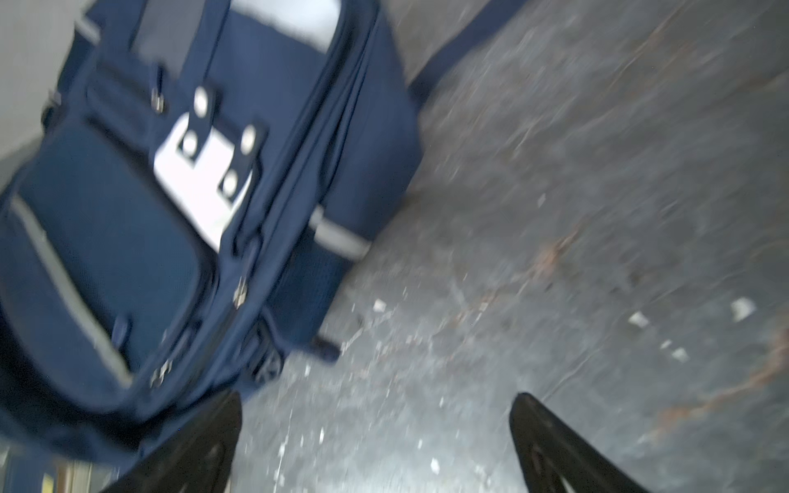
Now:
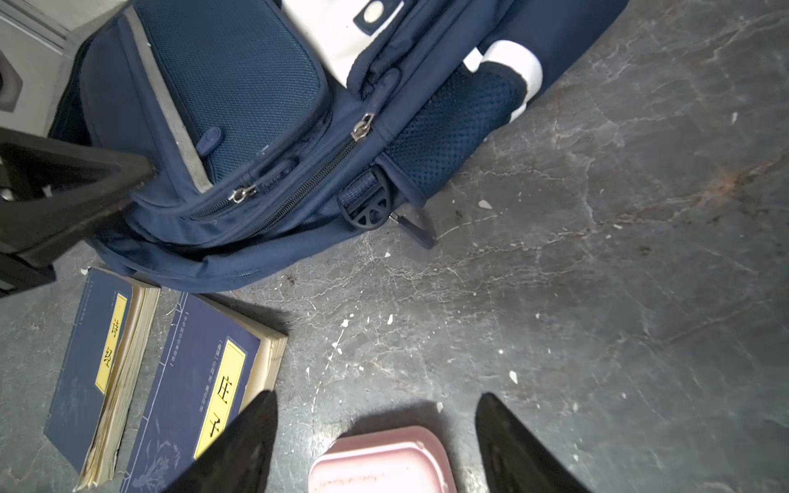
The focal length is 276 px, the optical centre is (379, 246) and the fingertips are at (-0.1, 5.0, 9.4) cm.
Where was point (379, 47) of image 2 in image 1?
[239, 221]
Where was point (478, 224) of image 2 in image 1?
[377, 327]
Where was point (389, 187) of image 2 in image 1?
[274, 346]
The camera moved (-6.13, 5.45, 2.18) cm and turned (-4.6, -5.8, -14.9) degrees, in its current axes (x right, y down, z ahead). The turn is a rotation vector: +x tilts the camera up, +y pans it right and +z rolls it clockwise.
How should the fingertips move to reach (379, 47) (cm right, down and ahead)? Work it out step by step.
Same point in image 1: (239, 221)
Lens distortion: small, but non-square pixels can throw off triangulation
Depth by eye ≈ 15.8 cm
Right of the camera ≈ 0.0 cm
Down from the camera ≈ -10.7 cm
From the fingertips = (right, down, depth) − fingertips = (0.0, -10.7, 15.8) − (-0.1, 5.0, 9.4) = (0.1, -15.7, 6.4) cm
Between the fingers? no
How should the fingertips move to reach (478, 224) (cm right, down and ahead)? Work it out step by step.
Same point in image 1: (377, 327)
Lens distortion: small
Without the rotation = (377, 327) rotated by (4.6, 5.8, 14.9) degrees = (387, 304)
Disparity in x = 387 − 478 = -91 px
Pixels from centre = 387 − 379 = 8 px
Depth = (focal length × move right − pixels from centre × move ahead) ÷ disparity = (276 × (-6.13) − 8 × 2.18) ÷ (-91) = (-1691.88 − 17.44) ÷ (-91) = -1709.32 ÷ (-91) = 18.8 cm
Right of the camera = (x − centre x) × depth ÷ focal length = (478 − 379) × 18.8 ÷ 276 = 6.7 cm
Down from the camera = (y − centre y) × depth ÷ focal length = (224 − 246) × 18.8 ÷ 276 = -1.5 cm
From the fingertips = (right, down, depth) − fingertips = (6.7, -1.5, 18.8) − (-0.1, 5.0, 9.4) = (6.8, -6.5, 9.4) cm
Between the fingers? no
